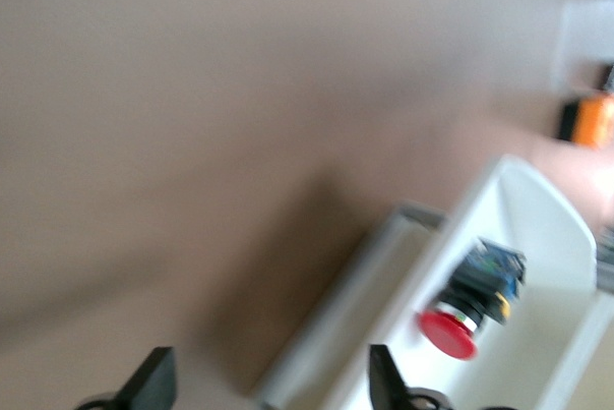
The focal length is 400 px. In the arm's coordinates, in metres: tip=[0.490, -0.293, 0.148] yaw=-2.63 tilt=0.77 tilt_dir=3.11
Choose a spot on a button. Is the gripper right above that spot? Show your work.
Button: at (469, 303)
Going straight down, the gripper lands at: (139, 226)
Error right in the image ≈ 0.218 m
Error up in the image ≈ -0.098 m
Image right, in the arm's axes = (cos(yaw), sin(yaw)) = (cos(-2.63), sin(-2.63)) = (-0.872, -0.490)
Image up, in the arm's axes = (-sin(yaw), cos(yaw)) = (0.490, -0.872)
Move = error right · image right + error up · image up = 0.218 · (-0.872, -0.490) + (-0.098) · (0.490, -0.872) = (-0.238, -0.021) m
New position = tip + move = (0.490, -0.293) + (-0.238, -0.021) = (0.252, -0.314) m
Distance to move = √((-0.238)² + (-0.021)²) = 0.239 m
Lined up (within 0.02 m)? 0.239 ≥ 0.02, so no
